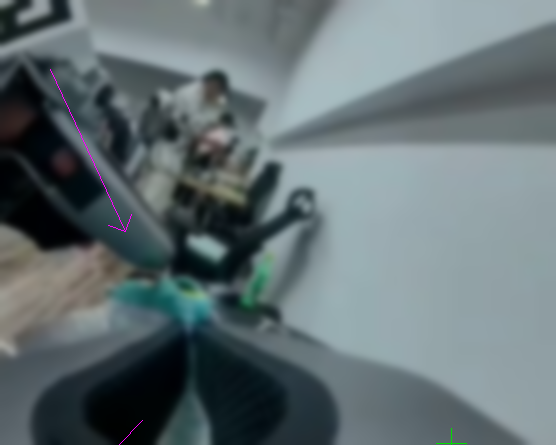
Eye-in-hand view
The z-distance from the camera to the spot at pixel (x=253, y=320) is 0.531 m.
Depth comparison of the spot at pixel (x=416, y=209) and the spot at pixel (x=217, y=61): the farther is the spot at pixel (x=217, y=61).
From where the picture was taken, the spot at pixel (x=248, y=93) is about 3.527 m away.
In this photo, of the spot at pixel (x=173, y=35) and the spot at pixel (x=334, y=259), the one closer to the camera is the spot at pixel (x=334, y=259).
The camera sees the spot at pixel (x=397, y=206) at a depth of 0.890 m.
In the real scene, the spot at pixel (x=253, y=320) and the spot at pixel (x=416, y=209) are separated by 0.609 m, point to point.
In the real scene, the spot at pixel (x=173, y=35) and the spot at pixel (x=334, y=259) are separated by 4.068 m, point to point.
